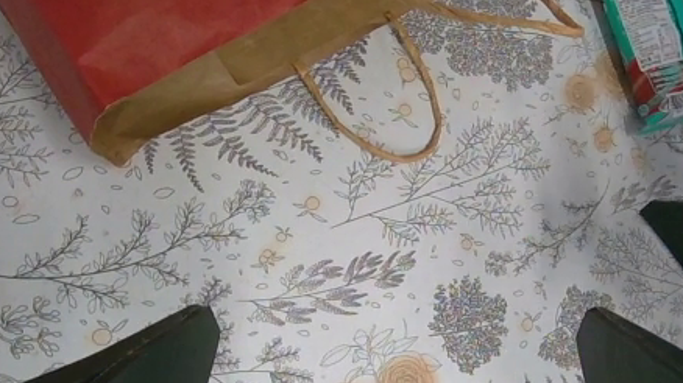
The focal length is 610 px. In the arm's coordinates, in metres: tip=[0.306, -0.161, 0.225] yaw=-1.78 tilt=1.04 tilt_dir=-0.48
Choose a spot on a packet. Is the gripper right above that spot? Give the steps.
Packet: pixel (665, 8)
Going straight down, the gripper lands at: (242, 310)
Offset right in the picture ~ 0.305 m
Offset up in the picture ~ 0.231 m
Picture right, in the arm's axes = (cos(yaw), sin(yaw)) = (cos(-1.78), sin(-1.78)) = (-0.208, -0.978)
Picture up, in the arm's axes = (-sin(yaw), cos(yaw)) = (0.978, -0.208)
Move = offset right * picture right + offset up * picture up = 0.305 * (-0.208, -0.978) + 0.231 * (0.978, -0.208) = (0.162, -0.346) m
New position = tip + move = (0.306, -0.161) + (0.162, -0.346) = (0.468, -0.507) m
Length of the move = sqrt(0.162**2 + (-0.346)**2) = 0.382 m
Lined up (within 0.02 m)? 0.382 >= 0.02, so no
